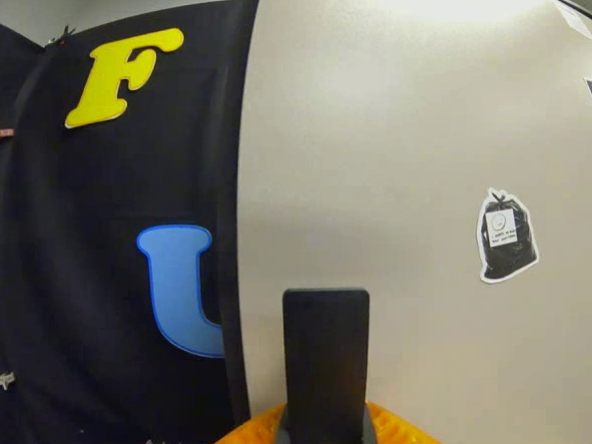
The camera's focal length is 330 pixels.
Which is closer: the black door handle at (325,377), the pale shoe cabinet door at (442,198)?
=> Looking at the black door handle at (325,377) and the pale shoe cabinet door at (442,198), what sits nearer the lens is the black door handle.
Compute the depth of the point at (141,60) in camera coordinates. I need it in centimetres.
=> The distance between the lens and the point at (141,60) is 63.5 centimetres.
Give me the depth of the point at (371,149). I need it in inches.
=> The camera is separated from the point at (371,149) by 6.1 inches.
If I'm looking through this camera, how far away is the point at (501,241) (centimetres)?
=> From the lens, the point at (501,241) is about 15.1 centimetres away.
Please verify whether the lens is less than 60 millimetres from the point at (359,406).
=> no
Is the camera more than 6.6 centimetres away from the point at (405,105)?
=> yes
